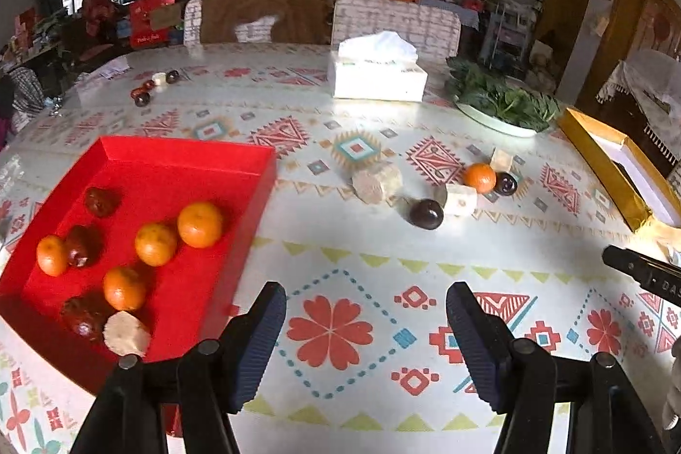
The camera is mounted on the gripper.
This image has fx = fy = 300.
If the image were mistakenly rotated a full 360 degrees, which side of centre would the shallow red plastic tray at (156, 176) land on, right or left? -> Left.
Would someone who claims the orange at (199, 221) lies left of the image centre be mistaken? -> No.
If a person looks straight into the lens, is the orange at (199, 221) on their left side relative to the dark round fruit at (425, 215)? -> No.
